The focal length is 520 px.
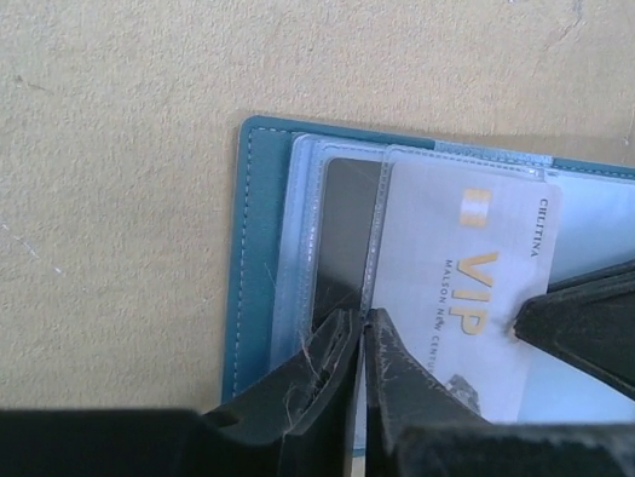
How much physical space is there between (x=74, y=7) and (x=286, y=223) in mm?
73

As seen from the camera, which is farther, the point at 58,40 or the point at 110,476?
the point at 58,40

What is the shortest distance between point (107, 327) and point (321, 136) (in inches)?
3.00

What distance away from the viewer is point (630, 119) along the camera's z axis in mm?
202

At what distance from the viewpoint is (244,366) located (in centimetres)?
15.5

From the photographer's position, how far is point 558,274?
6.27 inches

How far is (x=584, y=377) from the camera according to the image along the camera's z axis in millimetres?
172

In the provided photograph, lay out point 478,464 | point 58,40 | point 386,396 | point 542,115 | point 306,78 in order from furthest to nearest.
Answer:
point 542,115 > point 306,78 > point 58,40 > point 386,396 > point 478,464

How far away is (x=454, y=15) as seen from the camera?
0.552 ft

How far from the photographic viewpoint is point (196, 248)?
14.8cm

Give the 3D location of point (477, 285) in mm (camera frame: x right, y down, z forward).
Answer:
(49, 14, 153)

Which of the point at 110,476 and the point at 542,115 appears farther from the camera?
the point at 542,115

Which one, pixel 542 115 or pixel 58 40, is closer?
pixel 58 40

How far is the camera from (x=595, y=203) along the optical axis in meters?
0.157

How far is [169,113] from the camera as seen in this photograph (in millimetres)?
142

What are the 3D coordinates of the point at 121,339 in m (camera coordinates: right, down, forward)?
(-0.051, 0.026, 0.144)

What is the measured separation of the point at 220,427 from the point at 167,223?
84 mm

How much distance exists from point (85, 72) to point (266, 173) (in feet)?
0.164

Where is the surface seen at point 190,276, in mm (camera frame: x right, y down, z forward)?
(-34, 10, 148)

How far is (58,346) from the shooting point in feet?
0.455

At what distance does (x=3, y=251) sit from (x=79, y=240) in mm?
16

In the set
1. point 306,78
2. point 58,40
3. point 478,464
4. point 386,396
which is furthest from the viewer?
point 306,78

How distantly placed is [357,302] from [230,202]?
46 millimetres
